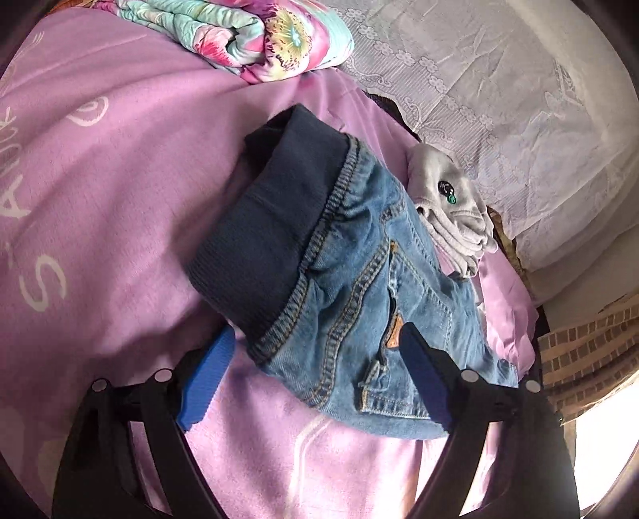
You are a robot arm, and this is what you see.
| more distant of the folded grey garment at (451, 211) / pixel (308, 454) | folded grey garment at (451, 211) |
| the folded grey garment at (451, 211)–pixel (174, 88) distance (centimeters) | 44.3 |
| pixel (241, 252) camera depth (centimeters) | 10.3 |
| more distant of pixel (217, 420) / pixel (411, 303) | pixel (411, 303) |
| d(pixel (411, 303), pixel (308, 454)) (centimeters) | 11.9 |
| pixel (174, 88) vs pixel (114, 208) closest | pixel (114, 208) |
